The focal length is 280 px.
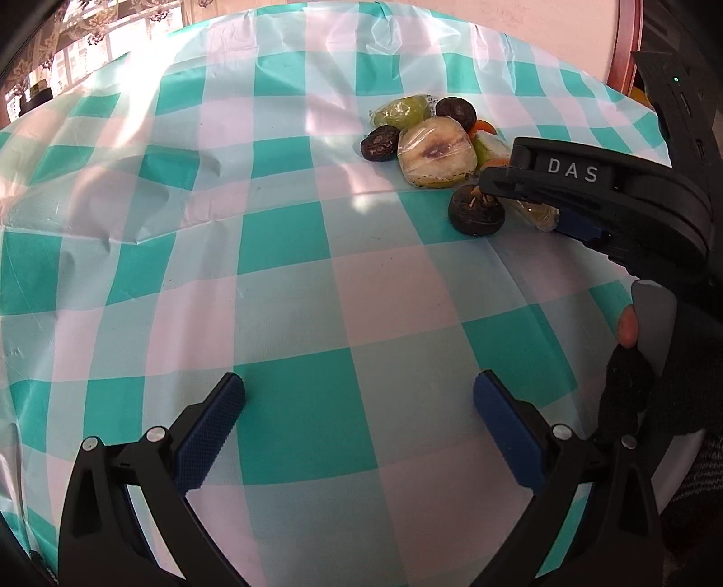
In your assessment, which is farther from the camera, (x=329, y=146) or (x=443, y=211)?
(x=329, y=146)

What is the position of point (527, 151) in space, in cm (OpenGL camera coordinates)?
(6.9, 6.0, -8.8)

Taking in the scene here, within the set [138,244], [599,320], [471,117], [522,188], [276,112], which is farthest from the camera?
[276,112]

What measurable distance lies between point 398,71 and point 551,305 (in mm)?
289

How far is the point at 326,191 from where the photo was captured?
19.7 centimetres

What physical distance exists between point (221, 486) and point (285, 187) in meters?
0.201

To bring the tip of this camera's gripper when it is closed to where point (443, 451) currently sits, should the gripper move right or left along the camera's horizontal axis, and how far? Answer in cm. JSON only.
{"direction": "right", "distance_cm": 3.5}

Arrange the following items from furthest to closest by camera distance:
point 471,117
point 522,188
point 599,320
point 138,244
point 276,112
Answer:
point 276,112 > point 471,117 > point 138,244 > point 599,320 > point 522,188

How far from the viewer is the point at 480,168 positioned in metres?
0.189

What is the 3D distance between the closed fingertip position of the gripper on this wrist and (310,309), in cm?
3.8

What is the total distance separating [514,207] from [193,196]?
27.0cm

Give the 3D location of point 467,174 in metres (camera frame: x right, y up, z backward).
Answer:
(0.082, 0.093, -0.186)

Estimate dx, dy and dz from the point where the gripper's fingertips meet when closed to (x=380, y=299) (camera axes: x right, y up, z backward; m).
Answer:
(0.011, 0.034, -0.011)

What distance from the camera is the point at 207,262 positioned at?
0.156 metres

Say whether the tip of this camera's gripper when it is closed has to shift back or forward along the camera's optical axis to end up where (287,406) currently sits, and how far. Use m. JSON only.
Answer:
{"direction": "back", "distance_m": 0.022}

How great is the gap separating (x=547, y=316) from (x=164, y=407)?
0.690 feet

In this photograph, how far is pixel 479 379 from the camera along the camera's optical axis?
105mm

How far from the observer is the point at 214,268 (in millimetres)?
152

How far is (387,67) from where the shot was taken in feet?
0.765

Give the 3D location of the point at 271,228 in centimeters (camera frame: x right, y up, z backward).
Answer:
(-5.8, 4.5, -17.3)

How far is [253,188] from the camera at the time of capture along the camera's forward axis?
0.203m

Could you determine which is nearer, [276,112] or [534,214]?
[534,214]

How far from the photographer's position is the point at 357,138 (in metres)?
0.249

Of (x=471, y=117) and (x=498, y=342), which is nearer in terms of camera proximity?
(x=498, y=342)

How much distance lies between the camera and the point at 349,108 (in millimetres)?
251

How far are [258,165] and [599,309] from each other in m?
0.301

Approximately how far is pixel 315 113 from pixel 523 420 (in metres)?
0.301
